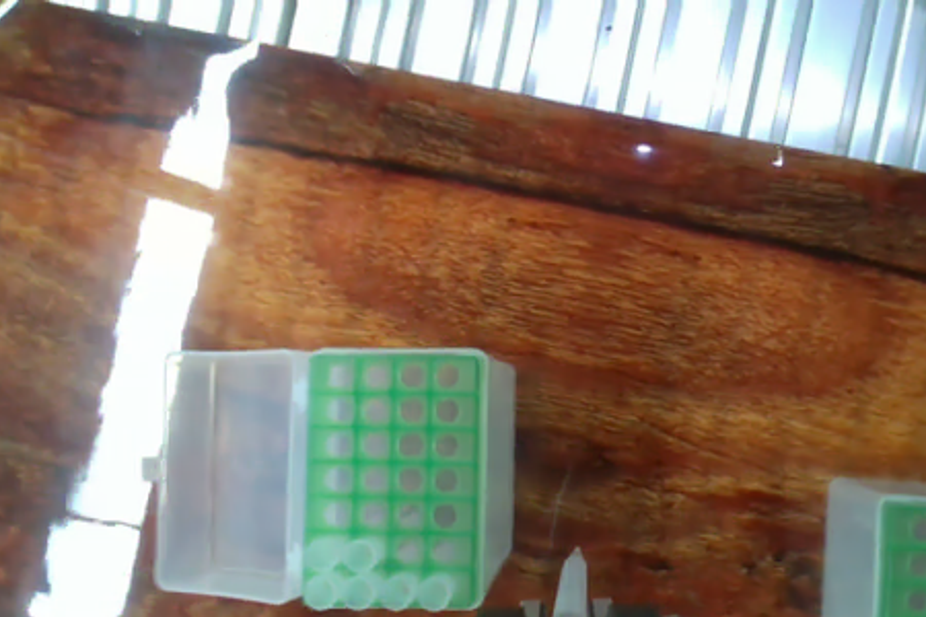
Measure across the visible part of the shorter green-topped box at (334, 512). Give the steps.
Real size: about 12.2 cm
Edges: (333, 608), (338, 351)
Size in the image = sqrt((338 - 333)^2 + (608 - 351)^2) = 257 px
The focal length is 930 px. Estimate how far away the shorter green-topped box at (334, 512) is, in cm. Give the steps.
Depth = focal length * real size / size in the image = 930 * 12.2 / 257 = 44.1 cm
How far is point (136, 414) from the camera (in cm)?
59.1
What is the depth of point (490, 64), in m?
0.589
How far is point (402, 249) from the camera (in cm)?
58.7
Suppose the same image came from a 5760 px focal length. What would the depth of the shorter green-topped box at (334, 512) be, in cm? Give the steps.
Depth = focal length * real size / size in the image = 5760 * 12.2 / 257 = 273.4 cm
